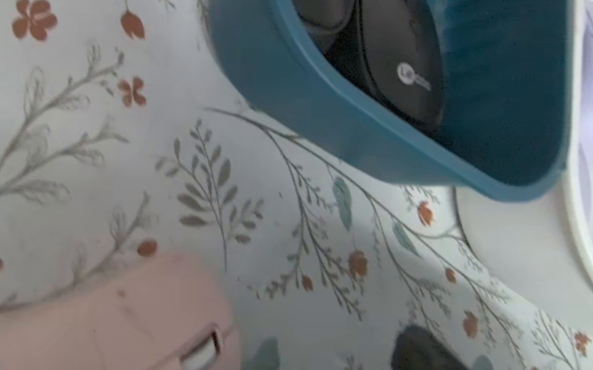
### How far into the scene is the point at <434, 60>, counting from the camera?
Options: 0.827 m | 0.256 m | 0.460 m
0.256 m

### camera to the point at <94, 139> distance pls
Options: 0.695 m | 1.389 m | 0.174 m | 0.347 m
0.174 m

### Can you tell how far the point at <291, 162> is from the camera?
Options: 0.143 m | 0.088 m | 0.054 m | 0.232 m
0.232 m

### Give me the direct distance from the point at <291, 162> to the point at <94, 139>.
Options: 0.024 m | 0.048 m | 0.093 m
0.093 m

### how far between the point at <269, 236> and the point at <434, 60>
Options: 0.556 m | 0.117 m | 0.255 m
0.117 m

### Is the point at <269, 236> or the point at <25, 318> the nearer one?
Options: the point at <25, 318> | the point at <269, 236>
the point at <25, 318>

